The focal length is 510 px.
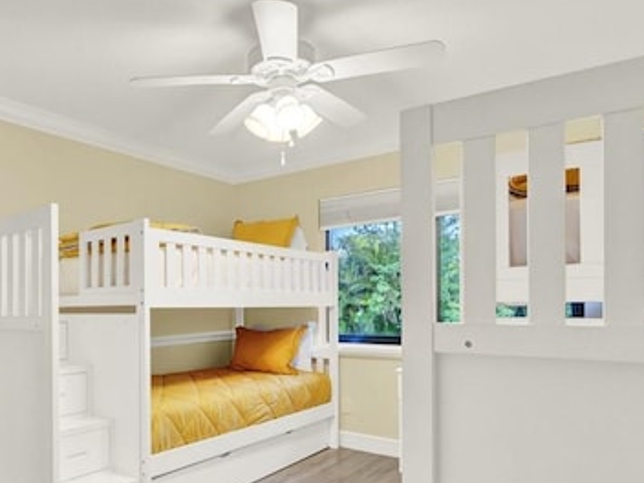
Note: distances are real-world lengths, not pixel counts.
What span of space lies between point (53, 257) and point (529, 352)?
1782mm

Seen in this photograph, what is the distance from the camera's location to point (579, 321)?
3.15 ft

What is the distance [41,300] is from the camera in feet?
6.49

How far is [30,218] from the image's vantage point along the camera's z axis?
2.07 metres

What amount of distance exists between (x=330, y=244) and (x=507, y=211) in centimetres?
301

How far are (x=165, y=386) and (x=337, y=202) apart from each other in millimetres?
2002

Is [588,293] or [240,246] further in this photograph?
[240,246]

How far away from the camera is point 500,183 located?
5.07 feet

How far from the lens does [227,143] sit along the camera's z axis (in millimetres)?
3908

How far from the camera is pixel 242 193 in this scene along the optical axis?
4733mm

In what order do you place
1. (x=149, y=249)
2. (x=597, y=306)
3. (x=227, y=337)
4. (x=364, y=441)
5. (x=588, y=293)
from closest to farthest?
1. (x=588, y=293)
2. (x=149, y=249)
3. (x=597, y=306)
4. (x=364, y=441)
5. (x=227, y=337)

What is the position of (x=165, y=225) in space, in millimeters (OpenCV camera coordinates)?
(-852, -83, 2682)

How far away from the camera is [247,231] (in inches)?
172

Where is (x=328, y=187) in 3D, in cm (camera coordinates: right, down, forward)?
(2, -41, 422)

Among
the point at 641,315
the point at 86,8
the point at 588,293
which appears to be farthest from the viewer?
the point at 86,8

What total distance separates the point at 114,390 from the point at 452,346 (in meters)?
1.97

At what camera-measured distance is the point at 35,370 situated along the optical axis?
198 centimetres

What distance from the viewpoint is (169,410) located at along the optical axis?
8.06ft

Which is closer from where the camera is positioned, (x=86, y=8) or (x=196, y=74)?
(x=86, y=8)

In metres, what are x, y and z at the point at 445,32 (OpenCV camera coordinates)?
(0.51, -0.91, 2.50)

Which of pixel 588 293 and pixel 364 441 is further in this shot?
pixel 364 441

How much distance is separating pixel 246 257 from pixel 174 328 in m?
1.20

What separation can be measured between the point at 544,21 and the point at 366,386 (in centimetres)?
252
